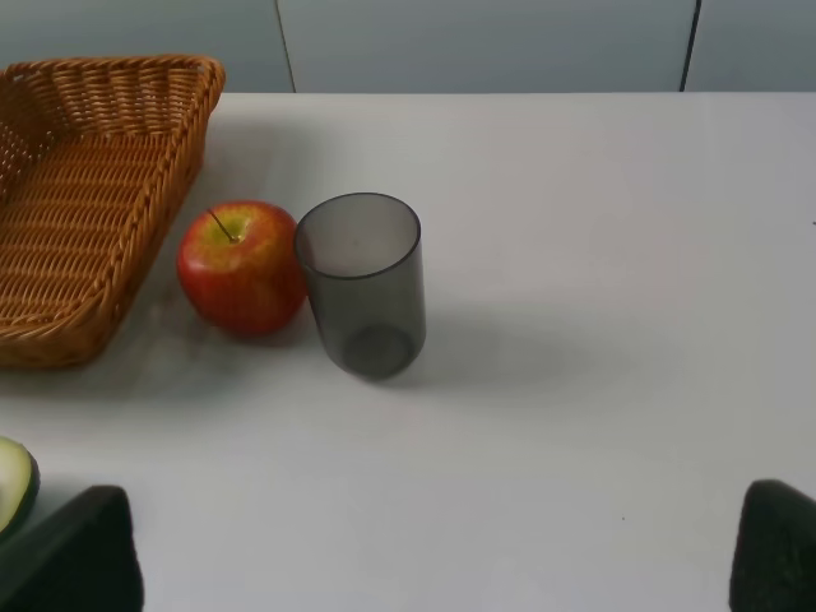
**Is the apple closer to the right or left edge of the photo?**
left

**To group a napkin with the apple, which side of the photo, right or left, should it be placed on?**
left

